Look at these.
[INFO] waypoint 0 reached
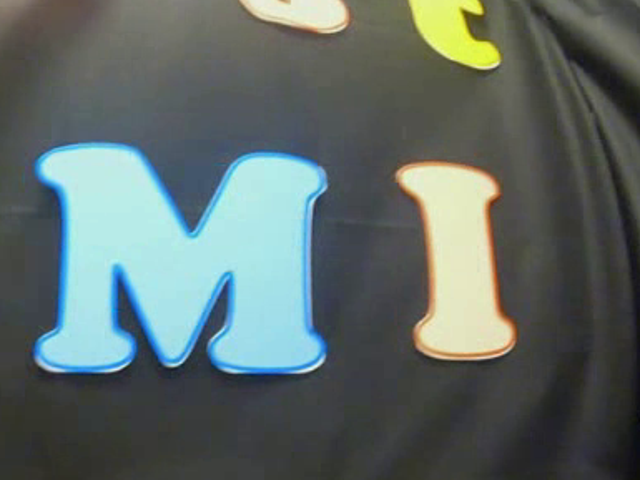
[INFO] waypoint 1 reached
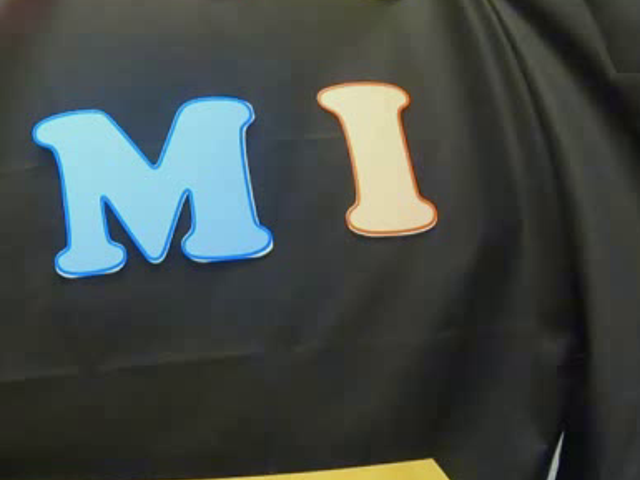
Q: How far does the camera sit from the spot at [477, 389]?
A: 36.9 in, roughly.
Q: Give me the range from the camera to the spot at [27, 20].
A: About 29.7 in.
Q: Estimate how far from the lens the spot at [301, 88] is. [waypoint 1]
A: Close to 35.4 in.
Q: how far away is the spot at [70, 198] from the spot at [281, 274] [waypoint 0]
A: I'd say 10.6 in.
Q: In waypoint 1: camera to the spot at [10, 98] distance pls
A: Its depth is about 29.2 in.
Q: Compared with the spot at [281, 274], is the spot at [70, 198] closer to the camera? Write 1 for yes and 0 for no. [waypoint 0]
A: 1
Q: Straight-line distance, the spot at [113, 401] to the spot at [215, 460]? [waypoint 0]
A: approx 5.8 in
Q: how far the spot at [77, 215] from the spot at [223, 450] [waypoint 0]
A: approx 14.2 in
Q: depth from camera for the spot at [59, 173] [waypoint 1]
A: Roughly 30.0 in from the viewpoint.
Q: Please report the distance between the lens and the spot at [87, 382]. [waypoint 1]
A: About 30.0 in from the camera.
